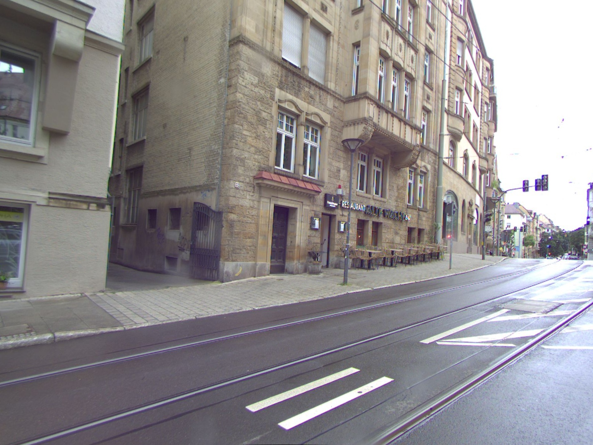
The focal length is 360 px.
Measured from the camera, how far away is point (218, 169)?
10998 mm

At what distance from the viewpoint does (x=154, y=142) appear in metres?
14.7

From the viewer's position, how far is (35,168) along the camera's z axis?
7.45 meters

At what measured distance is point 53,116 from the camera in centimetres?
740

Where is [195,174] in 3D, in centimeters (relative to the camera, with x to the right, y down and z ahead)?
(-334, -152, 1203)

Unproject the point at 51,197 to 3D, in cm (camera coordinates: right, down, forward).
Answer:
(-514, -50, 752)

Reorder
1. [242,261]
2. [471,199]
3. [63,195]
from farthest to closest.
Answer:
[471,199], [242,261], [63,195]

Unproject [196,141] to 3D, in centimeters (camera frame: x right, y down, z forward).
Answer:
(-336, -261, 1217)

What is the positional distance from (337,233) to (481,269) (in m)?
6.81

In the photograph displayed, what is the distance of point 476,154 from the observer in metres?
34.4

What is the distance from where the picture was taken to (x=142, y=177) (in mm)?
15309

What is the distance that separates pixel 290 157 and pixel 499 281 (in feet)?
26.0

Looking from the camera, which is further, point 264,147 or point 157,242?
point 157,242

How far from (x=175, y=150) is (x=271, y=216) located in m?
4.23

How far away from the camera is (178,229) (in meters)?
12.5

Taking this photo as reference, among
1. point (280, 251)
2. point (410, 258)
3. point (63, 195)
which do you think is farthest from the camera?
point (410, 258)

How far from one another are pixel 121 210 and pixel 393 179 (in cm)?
1341

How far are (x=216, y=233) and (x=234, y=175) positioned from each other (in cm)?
172

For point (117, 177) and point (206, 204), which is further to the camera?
point (117, 177)

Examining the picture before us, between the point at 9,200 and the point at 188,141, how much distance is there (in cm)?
609

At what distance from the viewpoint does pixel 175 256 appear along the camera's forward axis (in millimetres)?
12457

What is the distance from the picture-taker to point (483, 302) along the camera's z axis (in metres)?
8.26

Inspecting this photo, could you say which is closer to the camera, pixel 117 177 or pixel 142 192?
pixel 142 192
